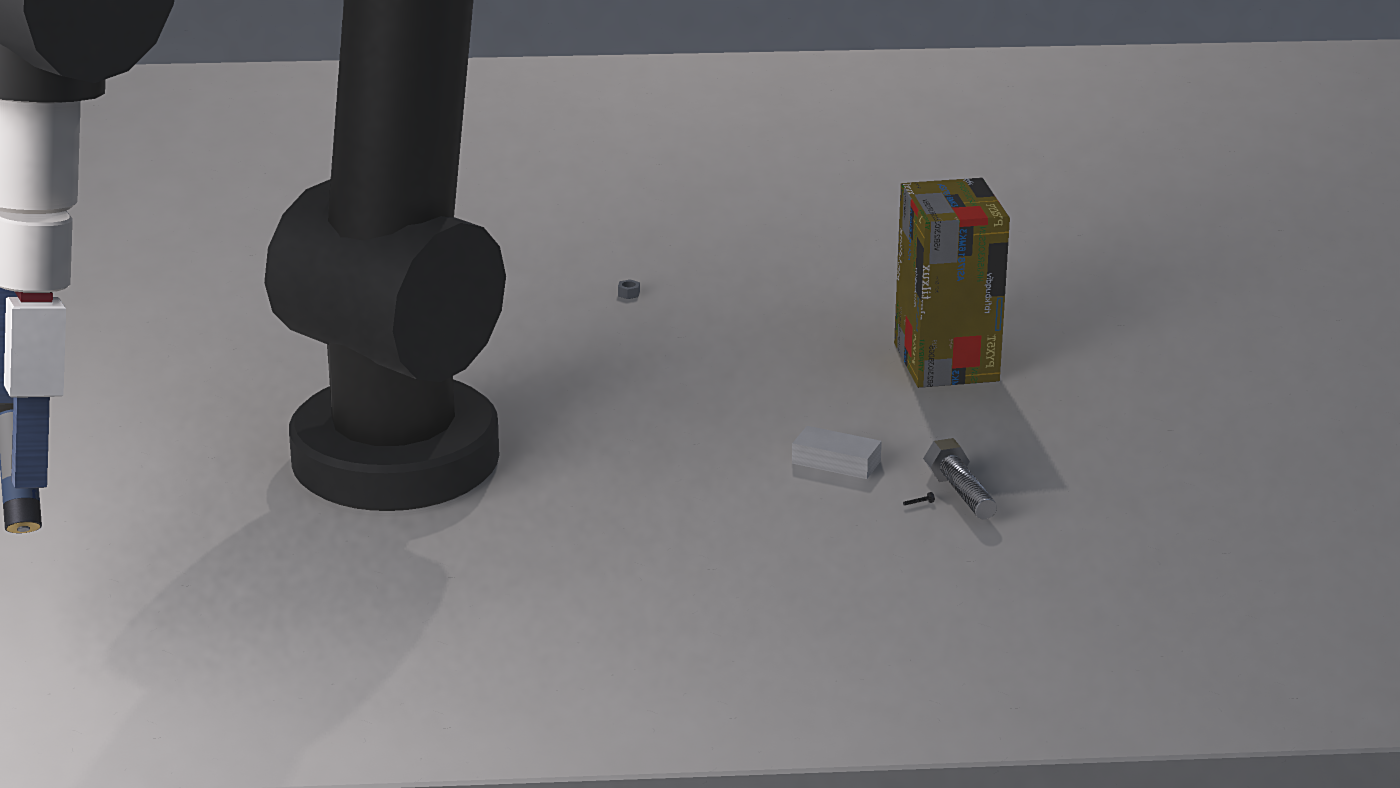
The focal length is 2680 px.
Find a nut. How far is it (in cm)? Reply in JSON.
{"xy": [628, 289], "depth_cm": 206.3}
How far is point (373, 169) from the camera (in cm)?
170.7
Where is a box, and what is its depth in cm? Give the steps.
Pixel: (951, 281)
Endpoints: (947, 385), (956, 179)
Size in pixels = sqrt((956 - 947)^2 + (385 - 179)^2) = 206 px
True size: about 14.8 cm
Depth = focal length * true size / size in pixels = 2680 * 14.8 / 206 = 192.5 cm
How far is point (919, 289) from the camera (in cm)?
190.7
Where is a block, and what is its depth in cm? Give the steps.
Pixel: (836, 452)
Endpoints: (792, 443), (879, 461)
Size in pixels = sqrt((879 - 792)^2 + (461 - 443)^2) = 89 px
True size: about 6.1 cm
Depth = focal length * true size / size in pixels = 2680 * 6.1 / 89 = 183.7 cm
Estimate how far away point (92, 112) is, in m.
2.406
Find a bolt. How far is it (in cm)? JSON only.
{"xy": [959, 476], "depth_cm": 178.4}
